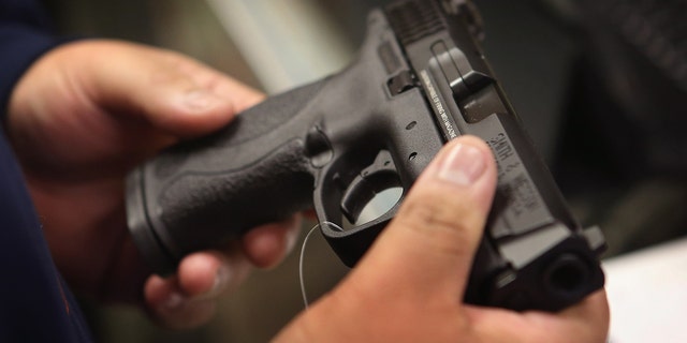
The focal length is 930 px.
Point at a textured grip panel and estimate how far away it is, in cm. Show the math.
Pixel: (223, 182)
Edge pixels: (135, 240), (322, 84)
Span in the image = √((322 − 135)² + (240 − 84)²) = 244 px
Real span ≈ 10.0 cm
Distance from the camera = focal length × real span / span in the image = 930 × 10.0 / 244 = 38.1 cm
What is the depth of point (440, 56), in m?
0.351
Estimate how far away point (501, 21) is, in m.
0.547
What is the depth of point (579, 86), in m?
0.564
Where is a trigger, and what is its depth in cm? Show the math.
Pixel: (369, 185)
Edge pixels: (344, 214), (392, 160)
Span in the image = √((392 − 344)² + (214 − 160)²) = 72 px
Real span ≈ 2.8 cm
Distance from the camera = focal length × real span / span in the image = 930 × 2.8 / 72 = 36.2 cm
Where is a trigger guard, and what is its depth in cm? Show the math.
Pixel: (356, 237)
Edge pixels: (332, 249), (399, 206)
Span in the image = √((399 − 332)² + (249 − 206)²) = 80 px
Real span ≈ 2.8 cm
Distance from the camera = focal length × real span / span in the image = 930 × 2.8 / 80 = 32.5 cm
